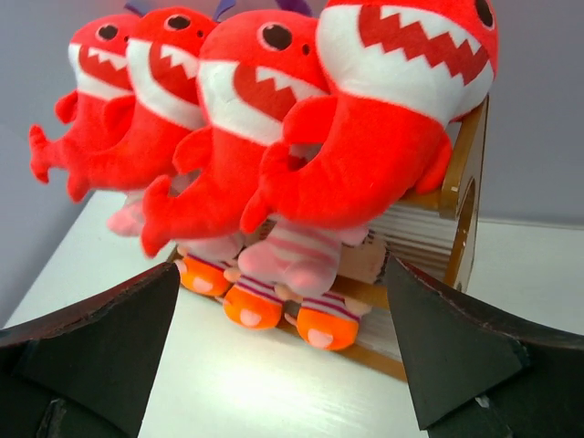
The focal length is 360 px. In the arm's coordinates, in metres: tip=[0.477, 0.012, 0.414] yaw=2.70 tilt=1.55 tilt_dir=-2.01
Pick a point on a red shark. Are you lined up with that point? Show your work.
Red shark: pixel (260, 67)
Where the gripper would land if lowered straight down: (387, 426)
Error right in the image ≈ -0.015 m
Error up in the image ≈ 0.159 m
Image right, in the arm's axes = (cos(yaw), sin(yaw)) = (cos(2.70), sin(2.70)) = (-0.904, 0.427)
Image up, in the arm's axes = (-sin(yaw), cos(yaw)) = (-0.427, -0.904)
Move = error right · image right + error up · image up = -0.015 · (-0.904, 0.427) + 0.159 · (-0.427, -0.904) = (-0.054, -0.150) m
Target = tip + move = (0.477, 0.012) + (-0.054, -0.150) = (0.423, -0.138) m
Distance to move = √((-0.054)² + (-0.150)²) = 0.159 m
Lined up (within 0.02 m)? 0.159 ≥ 0.02, so no
